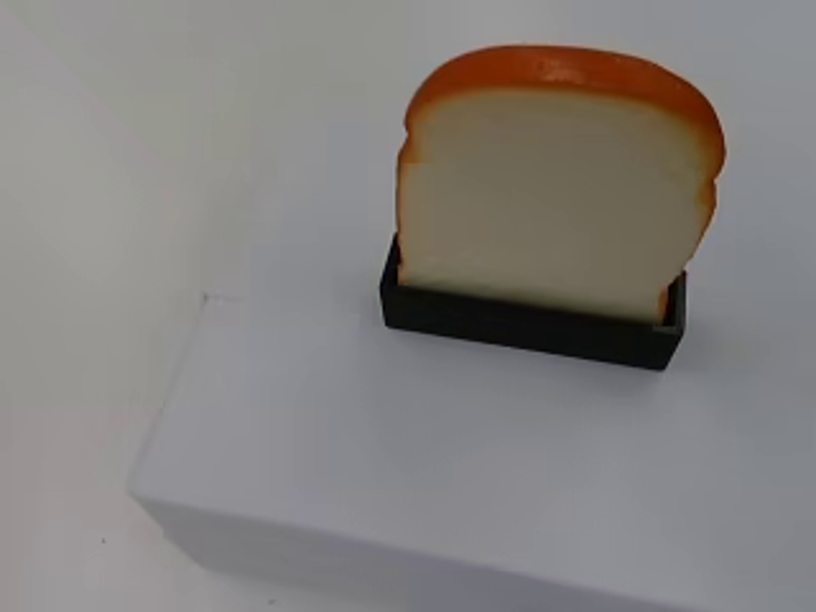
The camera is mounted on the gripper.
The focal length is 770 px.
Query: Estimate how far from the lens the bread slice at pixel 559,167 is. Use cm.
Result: 25.6 cm
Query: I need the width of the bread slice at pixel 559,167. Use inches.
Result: 4.1 in
